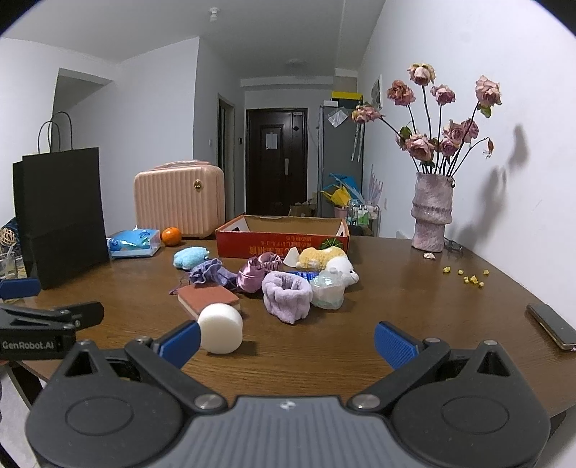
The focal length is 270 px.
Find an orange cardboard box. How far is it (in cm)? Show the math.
Pixel: (247, 236)
Endpoints: (215, 236), (349, 236)
Span in the image = 349 − 215 = 134 px
Actual span ≈ 32.9 cm
Distance from the camera = focal length × actual span / span in the image = 270 × 32.9 / 134 = 66.3 cm
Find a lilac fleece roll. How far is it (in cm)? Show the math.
Pixel: (287, 293)
Endpoints: (263, 291), (309, 303)
Span in the image = √((309 − 263)² + (303 − 291)²) = 48 px
Actual span ≈ 7.3 cm
Distance from the camera = focal length × actual span / span in the image = 270 × 7.3 / 48 = 41.1 cm
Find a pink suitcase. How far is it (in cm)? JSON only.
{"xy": [180, 194], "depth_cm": 79.0}
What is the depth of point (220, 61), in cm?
307.8
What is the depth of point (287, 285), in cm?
44.4
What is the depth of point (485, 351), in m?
0.070
